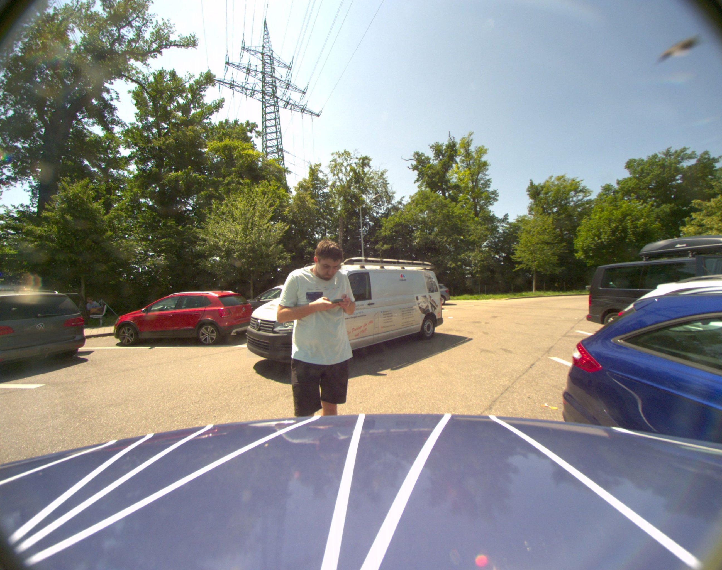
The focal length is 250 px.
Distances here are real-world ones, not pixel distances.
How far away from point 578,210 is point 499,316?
4654 centimetres

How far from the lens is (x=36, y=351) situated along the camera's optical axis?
5101 mm

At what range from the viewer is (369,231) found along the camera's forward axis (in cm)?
2969

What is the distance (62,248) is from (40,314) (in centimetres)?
872

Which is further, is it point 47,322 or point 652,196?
point 652,196

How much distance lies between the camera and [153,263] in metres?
18.5

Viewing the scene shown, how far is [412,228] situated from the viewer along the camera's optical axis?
30.0 meters

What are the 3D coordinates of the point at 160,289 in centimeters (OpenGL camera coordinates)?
(-1571, -11, -1967)

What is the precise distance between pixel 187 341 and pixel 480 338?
8.14 metres

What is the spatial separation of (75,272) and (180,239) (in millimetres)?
9299

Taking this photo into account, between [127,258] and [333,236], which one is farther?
[333,236]

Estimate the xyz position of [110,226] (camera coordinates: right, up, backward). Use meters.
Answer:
(-12.29, 3.01, -12.37)

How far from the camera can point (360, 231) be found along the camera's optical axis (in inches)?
1147

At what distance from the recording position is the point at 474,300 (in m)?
20.8

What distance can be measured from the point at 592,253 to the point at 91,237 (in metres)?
37.9

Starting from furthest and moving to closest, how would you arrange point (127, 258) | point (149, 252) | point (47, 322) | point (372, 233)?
point (372, 233), point (149, 252), point (127, 258), point (47, 322)

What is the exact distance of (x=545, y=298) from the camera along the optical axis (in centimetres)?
2121

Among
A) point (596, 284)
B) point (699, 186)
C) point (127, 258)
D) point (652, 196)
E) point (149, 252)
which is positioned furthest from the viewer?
point (652, 196)

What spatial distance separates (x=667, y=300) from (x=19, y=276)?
1123 inches

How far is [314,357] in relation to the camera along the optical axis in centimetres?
180

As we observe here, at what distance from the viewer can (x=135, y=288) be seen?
61.9 feet

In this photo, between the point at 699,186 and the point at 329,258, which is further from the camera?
the point at 699,186

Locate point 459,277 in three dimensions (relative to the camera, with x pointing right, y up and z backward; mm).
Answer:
(12201, 1370, -32006)
